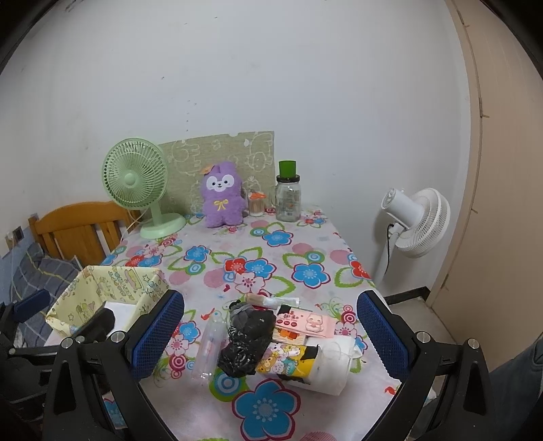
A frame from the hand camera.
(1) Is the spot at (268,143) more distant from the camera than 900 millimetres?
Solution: nope
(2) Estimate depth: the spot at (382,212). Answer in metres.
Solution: 0.839 metres
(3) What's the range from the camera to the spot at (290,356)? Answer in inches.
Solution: 9.1 inches
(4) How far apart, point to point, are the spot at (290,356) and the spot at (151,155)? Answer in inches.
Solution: 22.1 inches
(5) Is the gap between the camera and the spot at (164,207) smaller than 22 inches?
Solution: nope
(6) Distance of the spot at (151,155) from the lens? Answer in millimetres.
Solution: 476 millimetres
